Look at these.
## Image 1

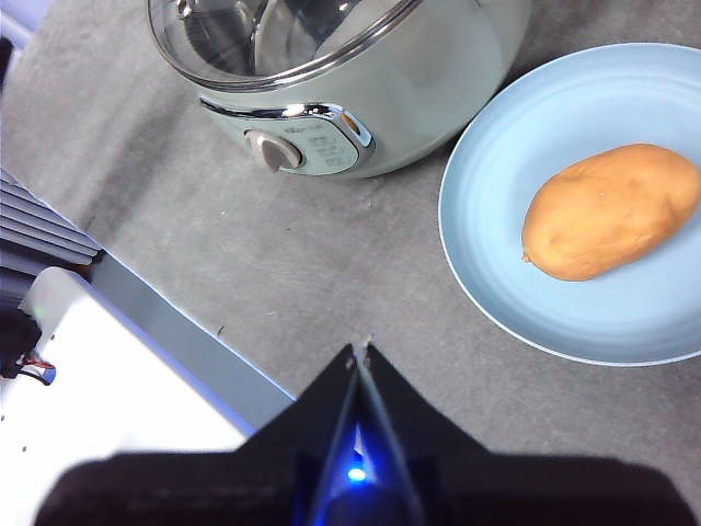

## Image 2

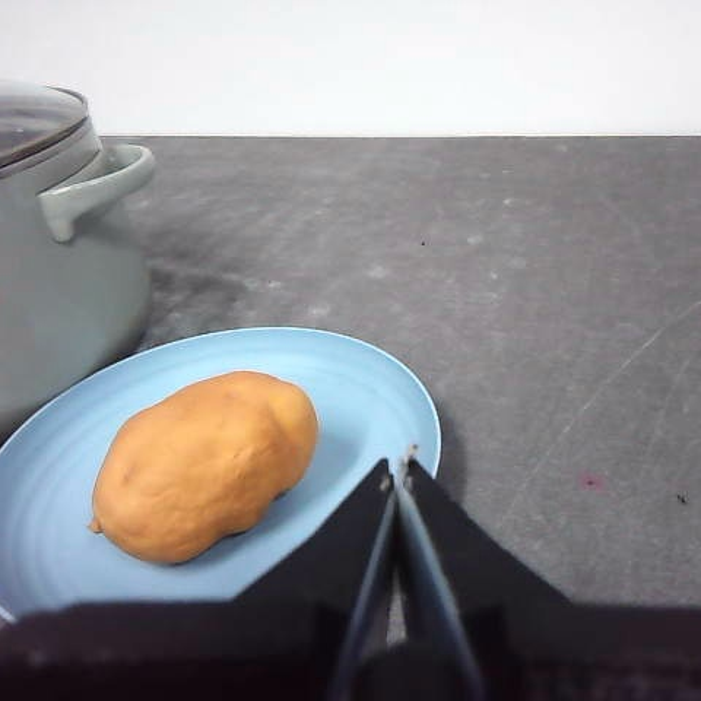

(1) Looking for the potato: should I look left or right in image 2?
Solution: left
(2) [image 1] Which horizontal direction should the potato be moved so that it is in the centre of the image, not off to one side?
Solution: left
